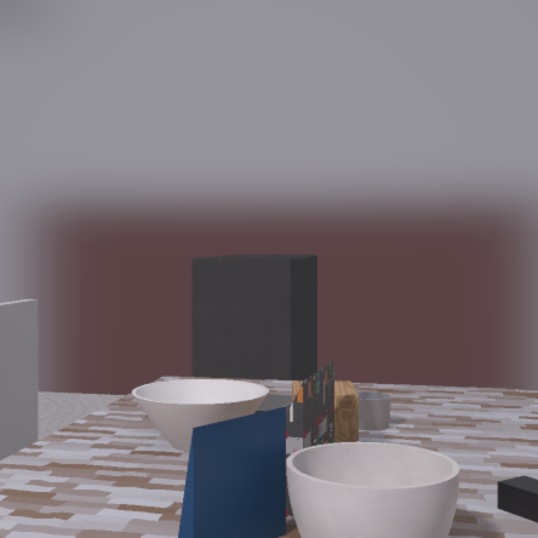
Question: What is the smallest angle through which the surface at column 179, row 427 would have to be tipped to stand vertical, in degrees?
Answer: 37°

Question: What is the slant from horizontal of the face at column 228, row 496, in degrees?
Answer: 90°

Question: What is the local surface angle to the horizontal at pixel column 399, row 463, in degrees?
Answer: 85°

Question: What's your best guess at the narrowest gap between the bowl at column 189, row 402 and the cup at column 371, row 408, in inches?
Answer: 4.3 inches

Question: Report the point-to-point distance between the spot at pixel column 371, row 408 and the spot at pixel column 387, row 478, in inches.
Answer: 11.9 inches

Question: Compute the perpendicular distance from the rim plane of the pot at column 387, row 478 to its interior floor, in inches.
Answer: 2.3 inches

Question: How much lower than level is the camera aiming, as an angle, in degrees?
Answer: 2°

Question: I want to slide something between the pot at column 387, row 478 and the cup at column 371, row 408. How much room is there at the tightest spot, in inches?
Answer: 11.6 inches

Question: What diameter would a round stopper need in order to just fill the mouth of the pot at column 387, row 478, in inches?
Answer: 4.1 inches

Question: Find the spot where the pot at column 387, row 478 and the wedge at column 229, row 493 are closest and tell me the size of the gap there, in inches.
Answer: 0.4 inches

